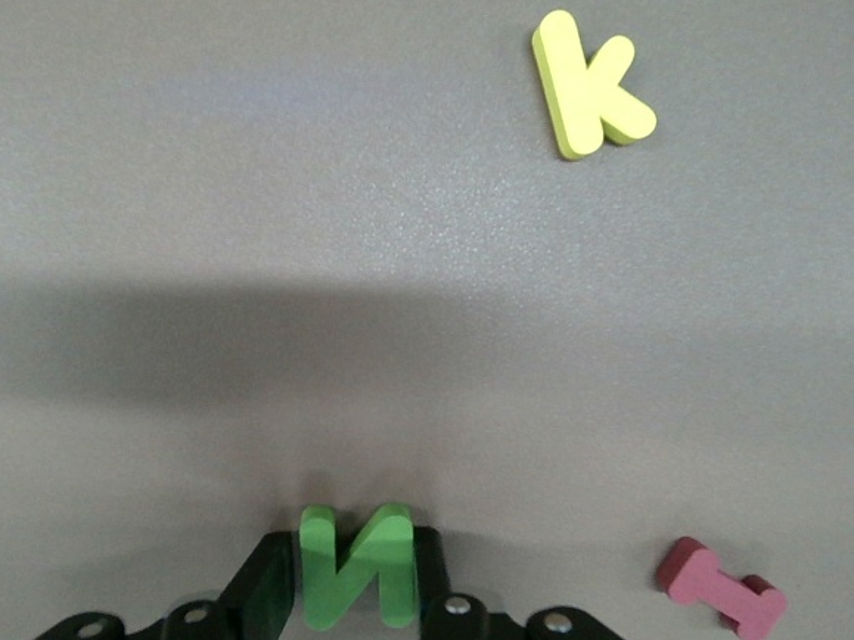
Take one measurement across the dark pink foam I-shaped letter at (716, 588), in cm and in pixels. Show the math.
Actual size: about 3.4 cm
Edge pixels: (663, 558), (775, 623)
Size in the image = sqrt((775 - 663)^2 + (623 - 558)^2) = 129 px
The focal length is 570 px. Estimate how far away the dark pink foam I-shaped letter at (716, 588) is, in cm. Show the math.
Distance from the camera = focal length * actual size / size in the image = 570 * 3.4 / 129 = 15.0 cm
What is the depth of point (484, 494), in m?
0.15
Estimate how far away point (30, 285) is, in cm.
14.1
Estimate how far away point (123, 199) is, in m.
0.14
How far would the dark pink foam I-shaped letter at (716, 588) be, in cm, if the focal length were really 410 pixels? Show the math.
Distance from the camera = focal length * actual size / size in the image = 410 * 3.4 / 129 = 10.8 cm
